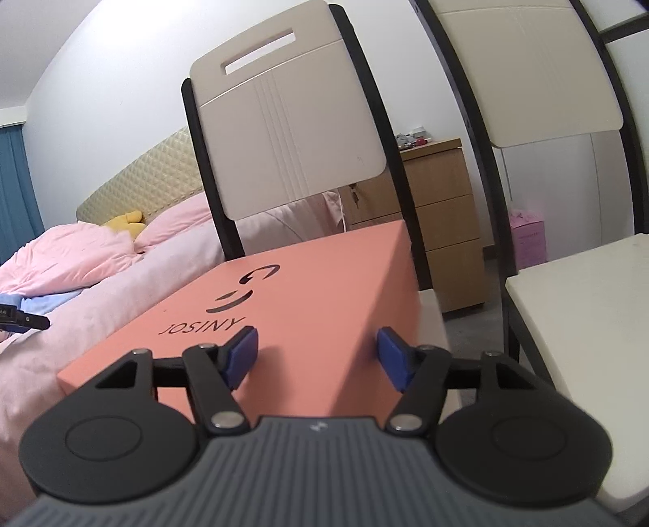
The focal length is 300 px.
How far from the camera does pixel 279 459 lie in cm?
4.5

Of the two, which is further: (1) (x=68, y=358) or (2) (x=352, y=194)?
(2) (x=352, y=194)

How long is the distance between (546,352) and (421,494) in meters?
0.28

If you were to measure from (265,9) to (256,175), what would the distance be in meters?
1.25

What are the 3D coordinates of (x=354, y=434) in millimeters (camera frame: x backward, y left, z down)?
(-52, -7, 33)

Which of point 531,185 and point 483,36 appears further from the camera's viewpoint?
point 531,185

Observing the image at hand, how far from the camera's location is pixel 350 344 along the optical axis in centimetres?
13.0

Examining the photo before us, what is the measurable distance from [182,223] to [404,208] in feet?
2.74

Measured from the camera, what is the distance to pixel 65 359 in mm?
237

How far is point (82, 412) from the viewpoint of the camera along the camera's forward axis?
4.6 cm

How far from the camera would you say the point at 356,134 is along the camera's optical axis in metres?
0.42

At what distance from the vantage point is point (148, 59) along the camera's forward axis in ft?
4.25

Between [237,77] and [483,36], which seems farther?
[237,77]

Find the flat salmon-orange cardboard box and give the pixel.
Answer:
(308, 292)

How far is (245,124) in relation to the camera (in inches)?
18.40

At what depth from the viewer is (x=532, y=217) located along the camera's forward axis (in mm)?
904

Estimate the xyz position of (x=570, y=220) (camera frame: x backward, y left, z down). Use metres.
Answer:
(-0.649, -0.746, -0.120)

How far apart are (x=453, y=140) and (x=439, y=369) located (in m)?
0.86
